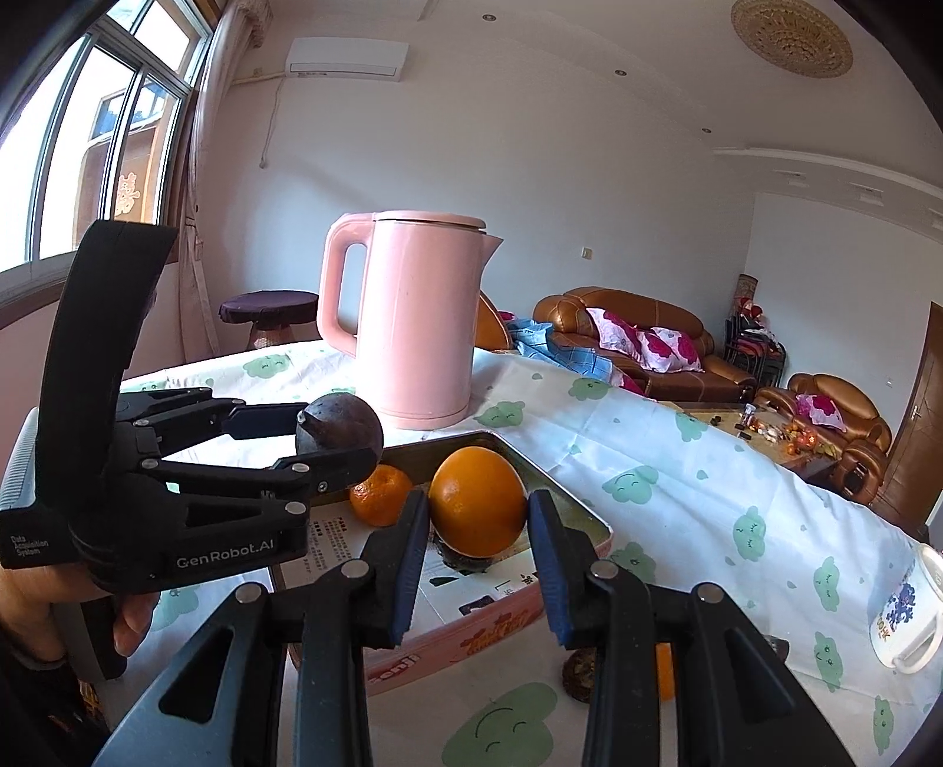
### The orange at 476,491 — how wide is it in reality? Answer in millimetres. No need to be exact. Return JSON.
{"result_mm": 33}

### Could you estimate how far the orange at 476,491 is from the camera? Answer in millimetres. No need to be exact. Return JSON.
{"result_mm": 116}

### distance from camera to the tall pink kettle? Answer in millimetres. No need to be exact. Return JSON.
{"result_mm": 359}

